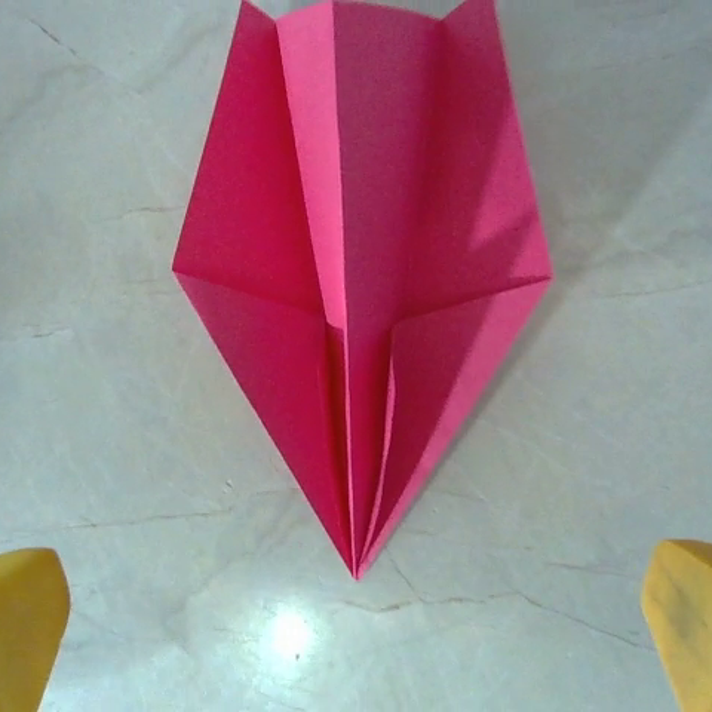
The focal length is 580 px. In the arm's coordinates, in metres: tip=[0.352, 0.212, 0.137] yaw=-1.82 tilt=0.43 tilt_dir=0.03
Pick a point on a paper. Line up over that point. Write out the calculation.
Paper: at (362, 270)
Going straight down, the gripper lands at: (393, 448)
Gap right in the picture ≈ -0.008 m
Gap up in the picture ≈ 0.058 m
Picture right, in the arm's axes = (cos(yaw), sin(yaw)) = (cos(-1.82), sin(-1.82)) = (-0.247, -0.969)
Picture up, in the arm's axes = (-sin(yaw), cos(yaw)) = (0.969, -0.247)
Move = gap right × picture right + gap up × picture up = -0.008 × (-0.247, -0.969) + 0.058 × (0.969, -0.247) = (0.058, -0.007) m
Target = tip + move = (0.352, 0.212) + (0.058, -0.007) = (0.410, 0.205) m
Distance to move = √(0.058² + (-0.007)²) = 0.058 m
Lined up before the move (within 0.02 m)? 0.058 ≥ 0.02, so no
